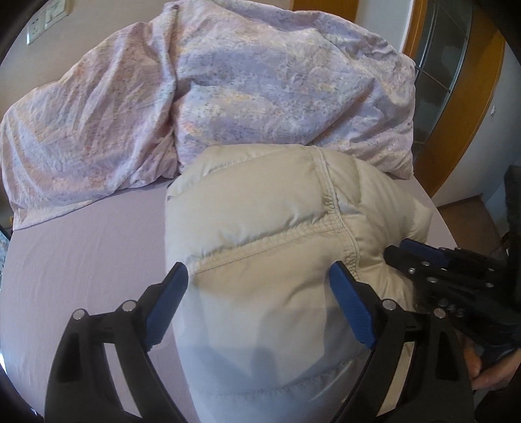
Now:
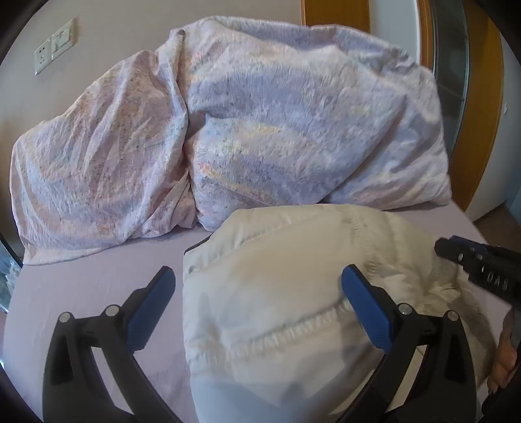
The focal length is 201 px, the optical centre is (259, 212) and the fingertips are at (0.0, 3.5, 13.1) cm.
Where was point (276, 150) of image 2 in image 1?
[249, 115]
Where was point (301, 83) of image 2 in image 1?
[276, 61]
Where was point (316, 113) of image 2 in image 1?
[287, 86]
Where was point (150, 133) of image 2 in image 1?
[142, 96]
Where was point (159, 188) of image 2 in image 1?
[148, 143]
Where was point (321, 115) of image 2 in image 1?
[290, 88]
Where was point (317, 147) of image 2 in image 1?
[284, 114]
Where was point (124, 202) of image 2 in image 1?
[116, 156]
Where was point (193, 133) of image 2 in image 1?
[180, 97]
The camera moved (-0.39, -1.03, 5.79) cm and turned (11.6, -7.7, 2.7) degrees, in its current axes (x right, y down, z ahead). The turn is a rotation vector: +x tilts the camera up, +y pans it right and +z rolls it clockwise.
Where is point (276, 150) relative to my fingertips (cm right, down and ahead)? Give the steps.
Same point in image 1: (249, 115)
Lens distortion: too large to triangulate
Depth by eye ≈ 26.2 cm
Right of the camera ≈ 2.3 cm
Down from the camera ≈ -8.4 cm
Offset = (right, down, depth) - fingertips = (2.3, -8.4, 26.2) - (0.0, 3.5, 13.1) = (2.3, -11.9, 13.1) cm
Is that point where the fingertips would close? no
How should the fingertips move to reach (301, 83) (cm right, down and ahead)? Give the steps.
Same point in image 1: (276, 61)
Lens distortion: too large to triangulate
Depth by eye ≈ 22.2 cm
Right of the camera ≈ 5.6 cm
Down from the camera ≈ -17.1 cm
Offset = (right, down, depth) - fingertips = (5.6, -17.1, 22.2) - (0.0, 3.5, 13.1) = (5.6, -20.6, 9.1) cm
Is that point where the fingertips would close? no
